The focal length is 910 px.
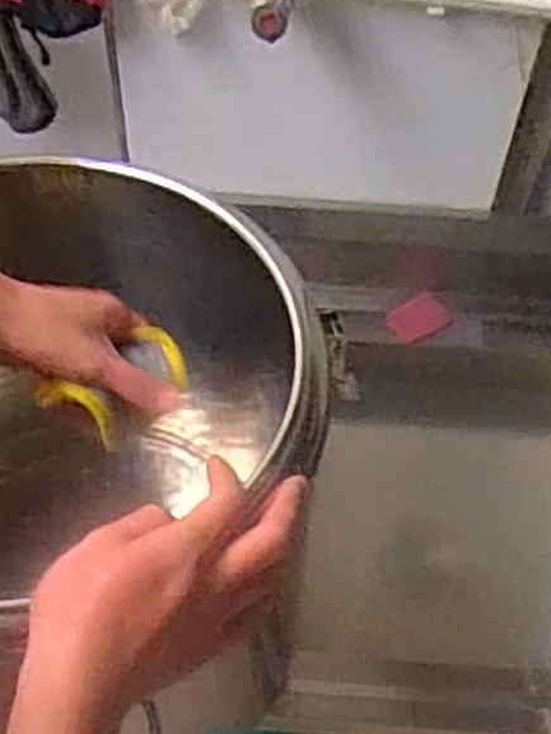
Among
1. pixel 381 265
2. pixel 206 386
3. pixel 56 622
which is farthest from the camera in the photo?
pixel 381 265

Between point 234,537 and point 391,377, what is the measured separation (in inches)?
28.33

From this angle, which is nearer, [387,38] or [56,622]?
[56,622]

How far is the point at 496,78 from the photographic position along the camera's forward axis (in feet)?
3.092

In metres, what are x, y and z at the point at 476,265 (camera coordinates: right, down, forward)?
(0.241, -0.118, 1.122)

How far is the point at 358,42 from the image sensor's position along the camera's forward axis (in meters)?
0.919

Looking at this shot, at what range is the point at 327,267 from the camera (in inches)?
44.30

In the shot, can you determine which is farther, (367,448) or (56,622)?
(367,448)

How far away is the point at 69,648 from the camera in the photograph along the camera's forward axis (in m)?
0.431

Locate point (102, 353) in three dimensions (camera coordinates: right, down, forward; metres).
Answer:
(-0.113, -0.008, 0.605)

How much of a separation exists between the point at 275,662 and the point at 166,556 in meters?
0.411

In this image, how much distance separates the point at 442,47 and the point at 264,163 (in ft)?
0.800

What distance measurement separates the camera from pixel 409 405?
3.890ft

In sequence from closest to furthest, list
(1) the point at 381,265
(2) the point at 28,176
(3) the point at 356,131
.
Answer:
(2) the point at 28,176 < (3) the point at 356,131 < (1) the point at 381,265

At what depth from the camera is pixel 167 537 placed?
45.8 centimetres

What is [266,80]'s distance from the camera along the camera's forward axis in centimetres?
96.8

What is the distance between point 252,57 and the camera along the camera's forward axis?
948mm

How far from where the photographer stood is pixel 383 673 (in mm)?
854

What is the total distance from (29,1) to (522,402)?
2.351 feet

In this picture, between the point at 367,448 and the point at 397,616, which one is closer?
the point at 397,616

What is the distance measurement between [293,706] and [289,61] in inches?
24.79

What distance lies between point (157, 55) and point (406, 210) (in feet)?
1.079

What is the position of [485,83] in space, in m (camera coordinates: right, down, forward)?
(0.208, -0.276, 0.950)
